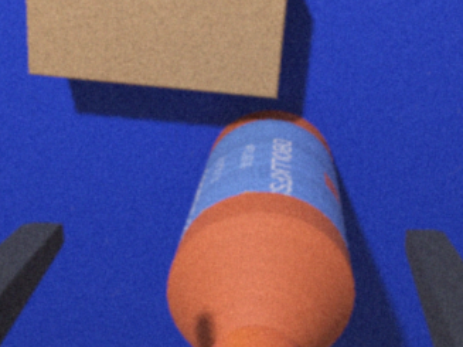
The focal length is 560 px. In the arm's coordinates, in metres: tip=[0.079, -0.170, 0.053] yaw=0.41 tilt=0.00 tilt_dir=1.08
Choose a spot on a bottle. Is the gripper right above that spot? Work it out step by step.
Bottle: at (262, 274)
Spot straight below the gripper: (266, 57)
Gap right in the image ~ 0.003 m
Gap up in the image ~ -0.049 m
Image right, in the arm's axes = (cos(yaw), sin(yaw)) = (cos(0.41), sin(0.41)) = (0.917, 0.399)
Image up, in the arm's axes = (-sin(yaw), cos(yaw)) = (-0.399, 0.917)
Move = gap right * image right + gap up * image up = 0.003 * (0.917, 0.399) + (-0.049) * (-0.399, 0.917) = (0.022, -0.044) m
Target = tip + move = (0.079, -0.170) + (0.022, -0.044) = (0.101, -0.214) m
Distance to move = sqrt(0.022**2 + (-0.044)**2) = 0.049 m
Lined up (within 0.02 m)? 0.049 >= 0.02, so no
